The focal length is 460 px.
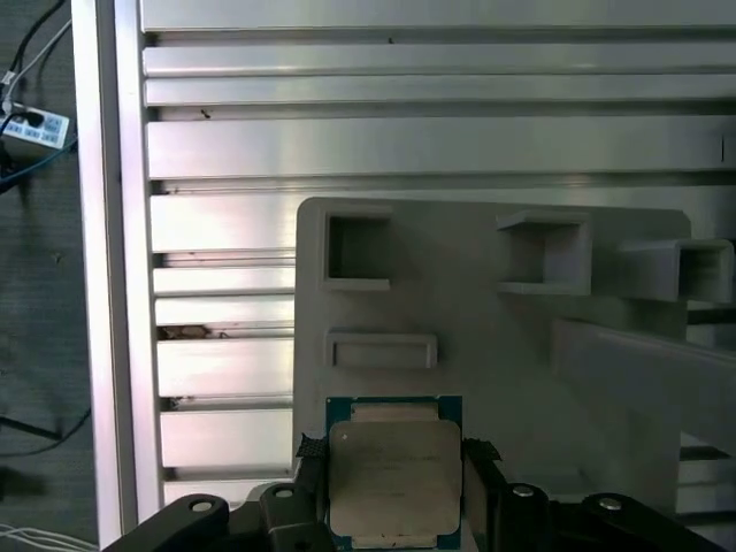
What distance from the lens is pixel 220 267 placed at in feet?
0.822

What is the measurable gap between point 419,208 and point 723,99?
0.606 ft

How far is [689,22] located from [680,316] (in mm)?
164

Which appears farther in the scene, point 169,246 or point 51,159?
point 51,159

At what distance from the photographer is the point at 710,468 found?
263 mm

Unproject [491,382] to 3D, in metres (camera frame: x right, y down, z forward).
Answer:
(0.069, 0.055, 0.250)

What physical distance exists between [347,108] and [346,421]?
0.173m

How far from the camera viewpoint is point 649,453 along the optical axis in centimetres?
25.4

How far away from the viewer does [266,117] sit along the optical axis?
0.815 feet

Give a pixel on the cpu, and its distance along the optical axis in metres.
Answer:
(395,476), 0.145 metres

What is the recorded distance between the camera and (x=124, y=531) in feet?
0.827

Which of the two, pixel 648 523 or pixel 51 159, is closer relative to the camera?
pixel 648 523

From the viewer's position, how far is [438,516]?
146 mm

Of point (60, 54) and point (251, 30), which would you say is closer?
point (251, 30)

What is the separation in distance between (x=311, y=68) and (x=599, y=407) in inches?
9.68

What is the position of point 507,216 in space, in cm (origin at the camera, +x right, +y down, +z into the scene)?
(7.1, -3.3, 22.8)

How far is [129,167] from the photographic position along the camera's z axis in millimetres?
246

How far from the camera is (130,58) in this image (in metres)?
0.243
